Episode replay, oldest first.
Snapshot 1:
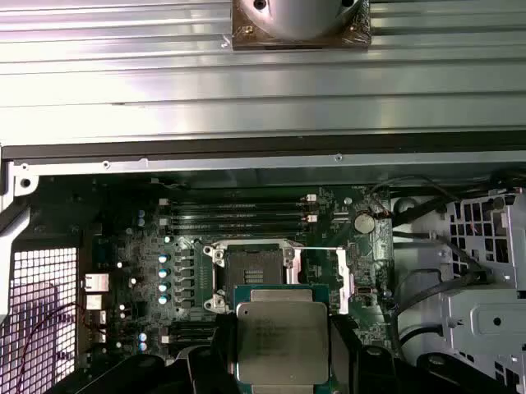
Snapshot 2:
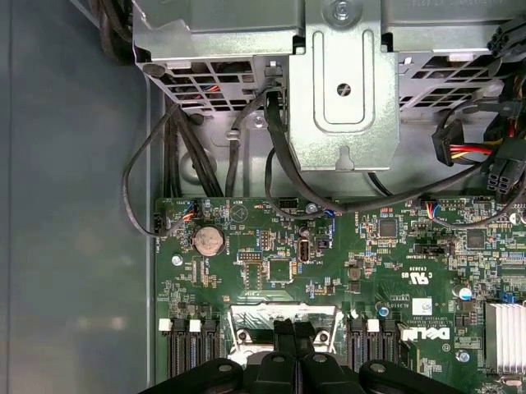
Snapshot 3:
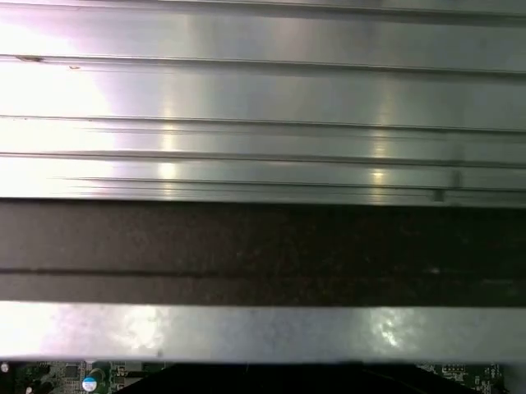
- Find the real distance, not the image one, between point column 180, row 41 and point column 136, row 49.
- around 3.0 cm
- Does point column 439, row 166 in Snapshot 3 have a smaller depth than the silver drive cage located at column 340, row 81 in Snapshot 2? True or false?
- false
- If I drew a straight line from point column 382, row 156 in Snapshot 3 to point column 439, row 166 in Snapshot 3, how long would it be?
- around 4.2 cm
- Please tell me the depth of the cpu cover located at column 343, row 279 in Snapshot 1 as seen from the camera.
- around 27.8 cm
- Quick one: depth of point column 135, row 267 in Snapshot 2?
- around 20.6 cm
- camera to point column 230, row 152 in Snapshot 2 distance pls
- around 24.3 cm
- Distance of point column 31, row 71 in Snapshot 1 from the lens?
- around 37.8 cm
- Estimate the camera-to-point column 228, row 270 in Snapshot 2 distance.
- around 22.7 cm
